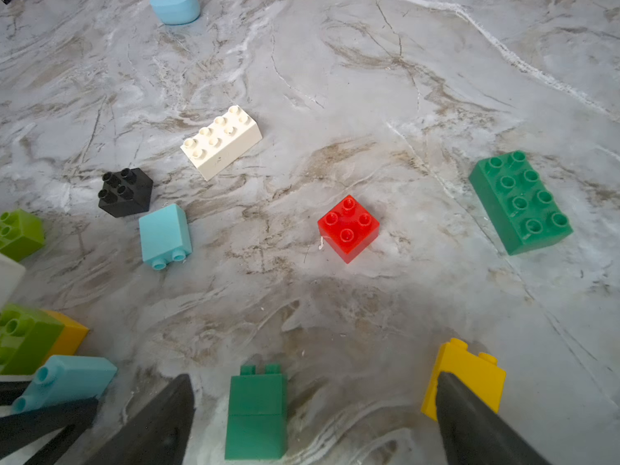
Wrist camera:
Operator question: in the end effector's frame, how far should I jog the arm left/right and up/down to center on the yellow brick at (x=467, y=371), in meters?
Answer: Right by 0.082 meters, down by 0.045 meters
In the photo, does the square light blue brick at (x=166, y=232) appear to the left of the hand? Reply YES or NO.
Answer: YES
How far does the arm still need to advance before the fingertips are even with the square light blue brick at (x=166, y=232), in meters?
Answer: 0.128 meters
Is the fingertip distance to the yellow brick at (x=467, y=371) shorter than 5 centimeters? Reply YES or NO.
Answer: NO
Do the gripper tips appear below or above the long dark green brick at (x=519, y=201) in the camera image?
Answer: Below
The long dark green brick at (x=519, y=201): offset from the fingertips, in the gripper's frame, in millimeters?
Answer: Right by 132 millimeters, up by 22 millimeters, forward by 110 millimeters
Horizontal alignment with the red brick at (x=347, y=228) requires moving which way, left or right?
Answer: Right
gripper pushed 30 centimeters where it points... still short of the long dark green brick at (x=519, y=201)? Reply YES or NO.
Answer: NO
